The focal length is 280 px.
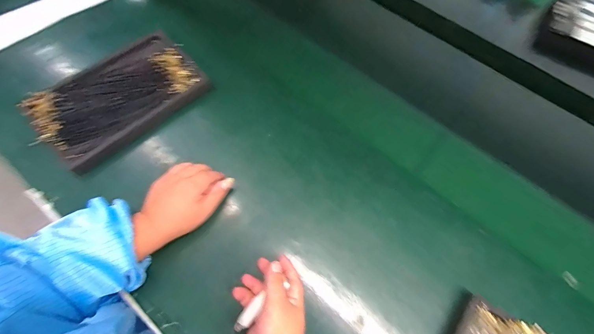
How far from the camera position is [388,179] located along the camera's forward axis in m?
0.434

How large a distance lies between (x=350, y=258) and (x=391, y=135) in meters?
0.213

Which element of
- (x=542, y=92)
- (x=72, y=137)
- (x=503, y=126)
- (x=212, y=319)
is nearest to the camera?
(x=212, y=319)

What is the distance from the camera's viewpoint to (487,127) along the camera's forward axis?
76.7cm

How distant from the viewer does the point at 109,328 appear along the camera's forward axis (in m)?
0.269

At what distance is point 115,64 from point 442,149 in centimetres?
56.8

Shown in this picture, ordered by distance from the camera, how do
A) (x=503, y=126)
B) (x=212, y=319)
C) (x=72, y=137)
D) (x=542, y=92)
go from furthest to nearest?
(x=503, y=126)
(x=542, y=92)
(x=72, y=137)
(x=212, y=319)

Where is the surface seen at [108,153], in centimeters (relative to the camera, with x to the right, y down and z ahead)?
(-28.7, -2.0, 42.2)

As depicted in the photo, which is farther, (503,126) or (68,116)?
(503,126)

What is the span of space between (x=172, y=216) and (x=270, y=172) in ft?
0.505

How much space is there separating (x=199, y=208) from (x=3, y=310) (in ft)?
0.628

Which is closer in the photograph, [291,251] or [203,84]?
[291,251]

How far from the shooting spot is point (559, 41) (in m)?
0.563

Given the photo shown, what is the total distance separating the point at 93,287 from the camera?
300 mm

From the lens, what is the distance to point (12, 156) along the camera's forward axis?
39.7 centimetres

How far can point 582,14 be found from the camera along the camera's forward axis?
1.775ft

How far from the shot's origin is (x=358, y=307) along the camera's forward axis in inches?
14.28

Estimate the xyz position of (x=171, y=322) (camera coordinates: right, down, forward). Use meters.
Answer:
(-0.157, 0.193, 0.345)

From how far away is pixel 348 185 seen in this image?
0.435 metres

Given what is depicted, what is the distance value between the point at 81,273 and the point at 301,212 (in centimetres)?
26.6

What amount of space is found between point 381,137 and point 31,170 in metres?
0.533

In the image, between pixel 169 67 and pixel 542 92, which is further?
pixel 542 92

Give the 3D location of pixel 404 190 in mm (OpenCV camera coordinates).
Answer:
(164, 35, 424)
